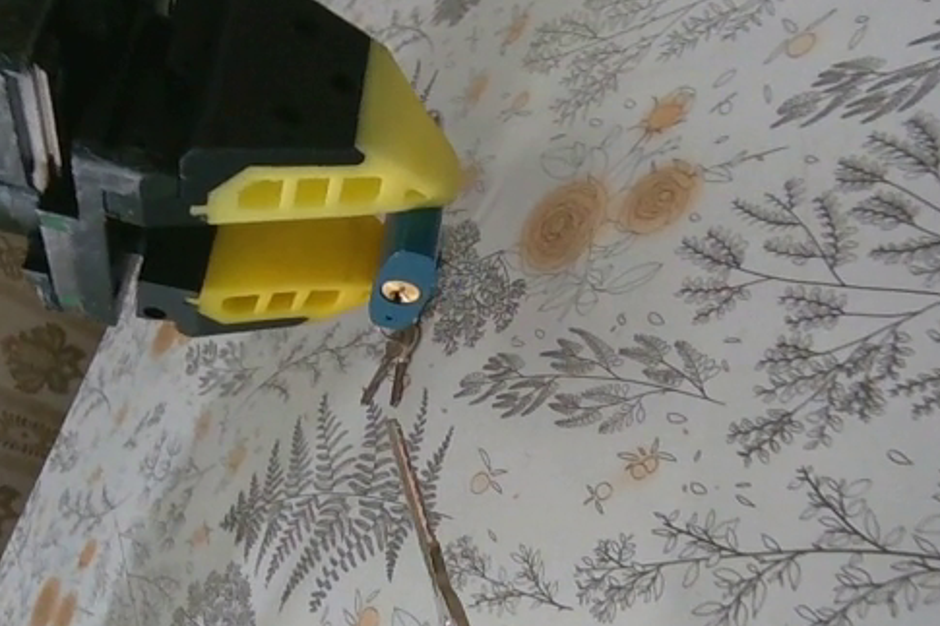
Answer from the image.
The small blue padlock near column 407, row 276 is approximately 1.4 centimeters in width.
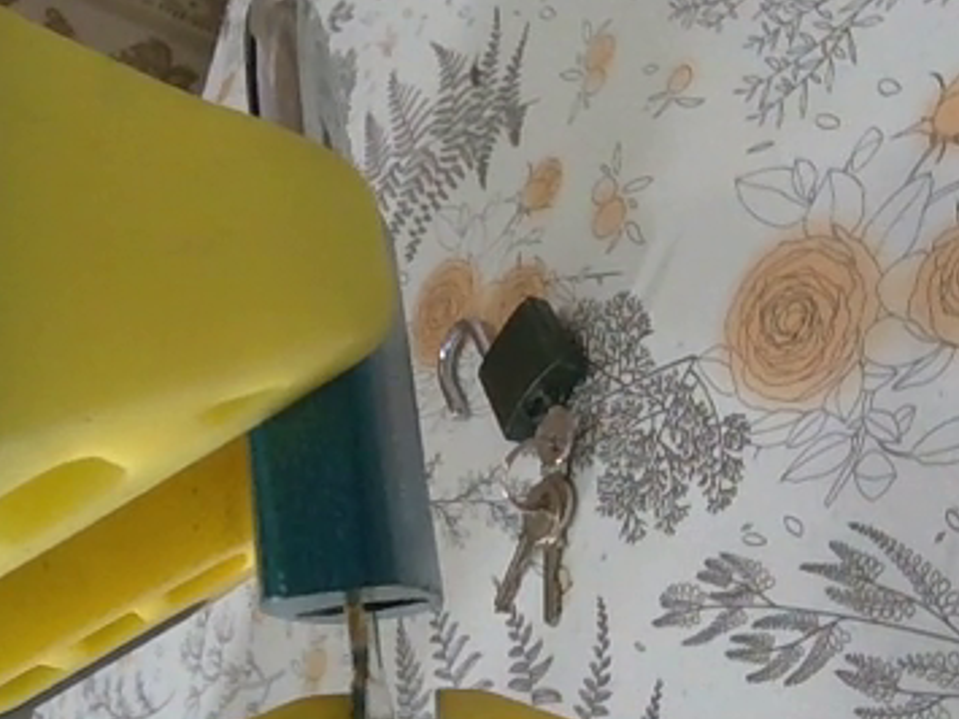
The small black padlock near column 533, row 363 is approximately 3.1 centimeters in width.
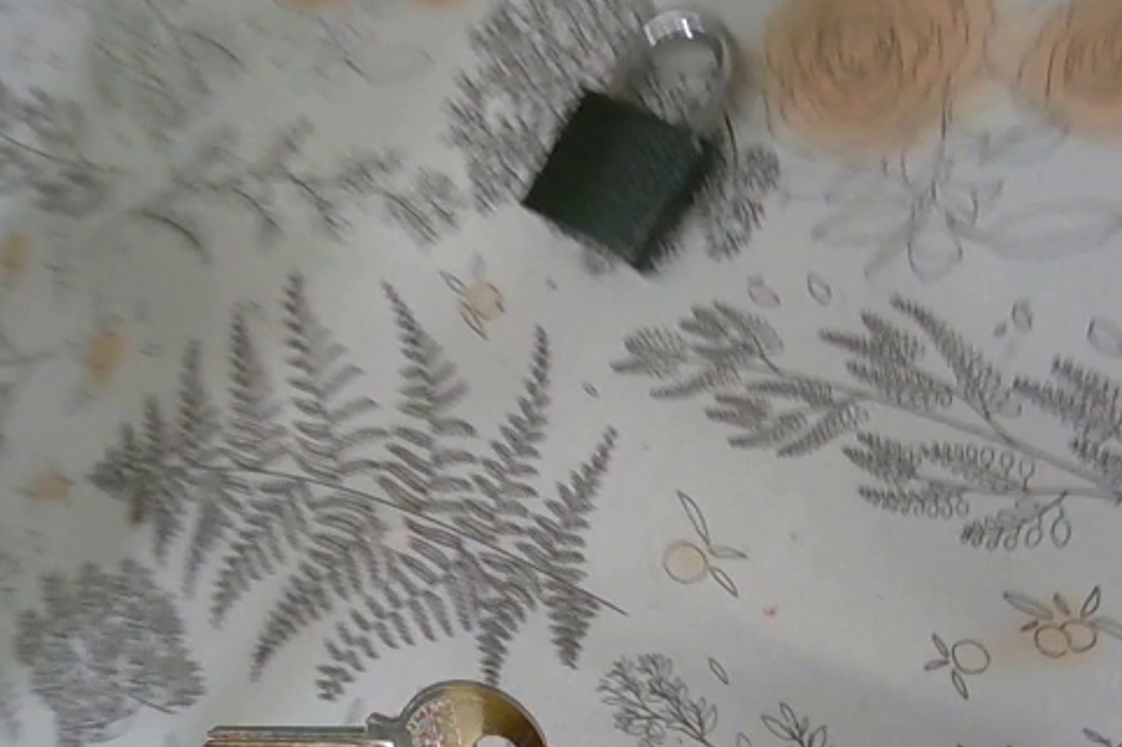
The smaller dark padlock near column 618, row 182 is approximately 3.0 centimeters in width.
